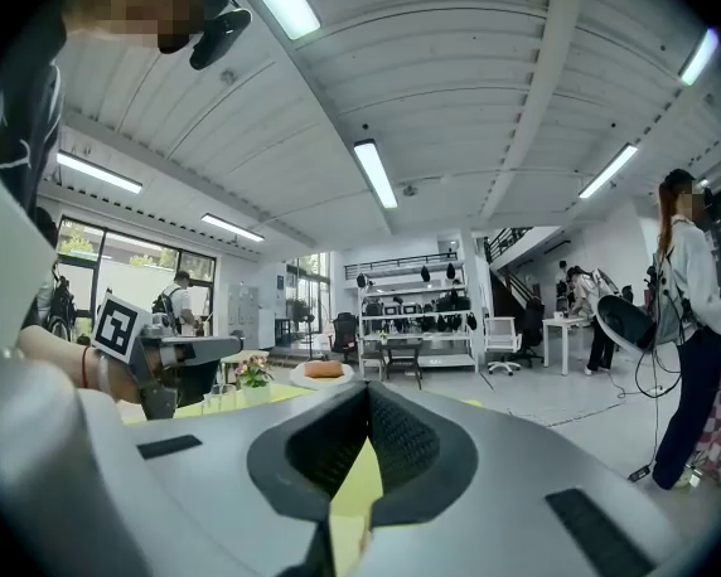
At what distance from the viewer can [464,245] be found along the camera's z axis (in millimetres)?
3379

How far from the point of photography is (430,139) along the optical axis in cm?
174.3

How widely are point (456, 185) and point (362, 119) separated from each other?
5.911 ft

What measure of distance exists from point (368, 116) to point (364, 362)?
12.168 feet

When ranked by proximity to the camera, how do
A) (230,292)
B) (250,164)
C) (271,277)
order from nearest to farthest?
(250,164)
(230,292)
(271,277)

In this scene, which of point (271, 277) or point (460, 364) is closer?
point (460, 364)

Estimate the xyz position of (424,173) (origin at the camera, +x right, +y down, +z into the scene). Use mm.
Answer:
(877, -1613, 2331)

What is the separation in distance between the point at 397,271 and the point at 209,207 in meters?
3.62

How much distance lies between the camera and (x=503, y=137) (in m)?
1.52

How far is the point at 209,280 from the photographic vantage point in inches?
157.13

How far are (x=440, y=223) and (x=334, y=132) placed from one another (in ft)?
9.31

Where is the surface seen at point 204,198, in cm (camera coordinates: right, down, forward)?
(-240.2, -138.1, 230.8)

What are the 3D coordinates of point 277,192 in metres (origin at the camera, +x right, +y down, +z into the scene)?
(-1.266, -1.468, 2.602)

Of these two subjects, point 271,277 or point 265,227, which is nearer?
point 265,227

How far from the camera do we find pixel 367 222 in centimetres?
373.2

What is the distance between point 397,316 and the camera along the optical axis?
10.585 feet

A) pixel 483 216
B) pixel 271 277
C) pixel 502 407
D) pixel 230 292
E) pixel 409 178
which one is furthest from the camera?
pixel 271 277

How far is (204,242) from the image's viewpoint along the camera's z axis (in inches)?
143.60

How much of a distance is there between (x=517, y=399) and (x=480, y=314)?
1.76m

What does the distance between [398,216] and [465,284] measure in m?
1.83

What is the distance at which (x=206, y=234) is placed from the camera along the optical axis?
364.8 cm

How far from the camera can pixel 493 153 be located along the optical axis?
179.2 cm

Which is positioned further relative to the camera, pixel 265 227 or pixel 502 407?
pixel 265 227
